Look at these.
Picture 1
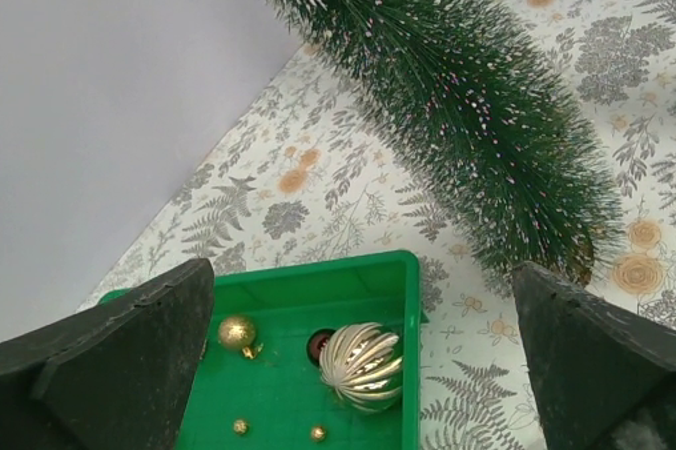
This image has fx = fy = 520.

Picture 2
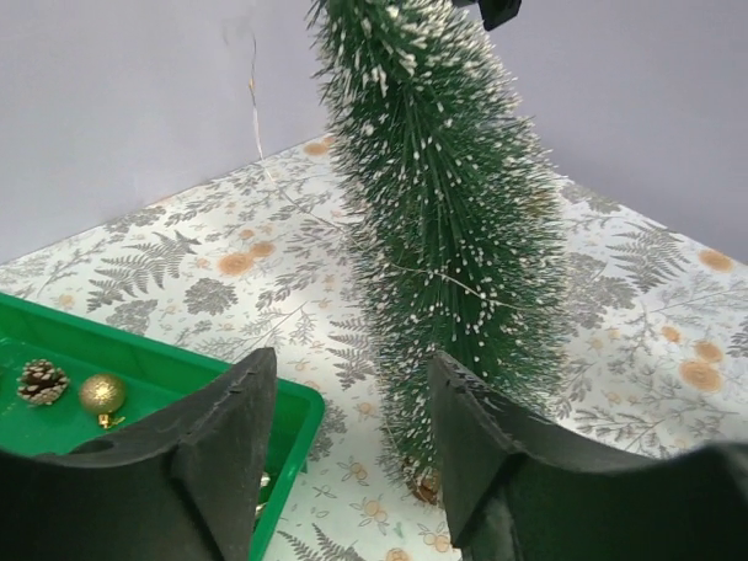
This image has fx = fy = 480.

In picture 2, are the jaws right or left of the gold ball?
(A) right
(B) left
A
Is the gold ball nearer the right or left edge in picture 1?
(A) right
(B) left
B
